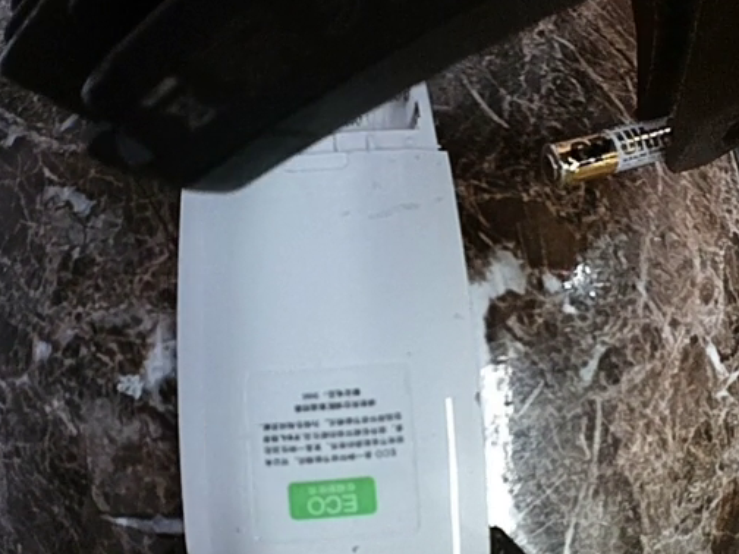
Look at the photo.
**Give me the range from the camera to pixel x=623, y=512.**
roughly 0.104m

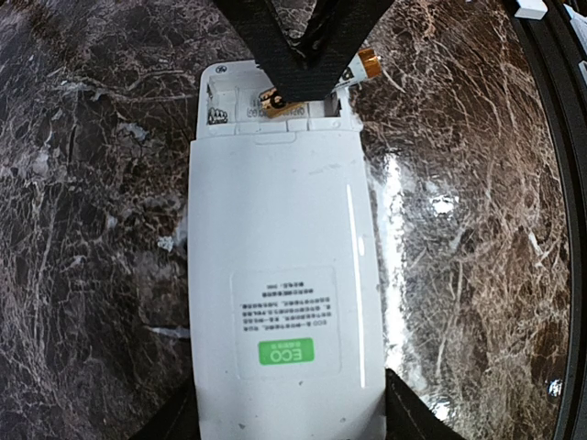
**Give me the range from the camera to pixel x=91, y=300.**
roughly 0.101m

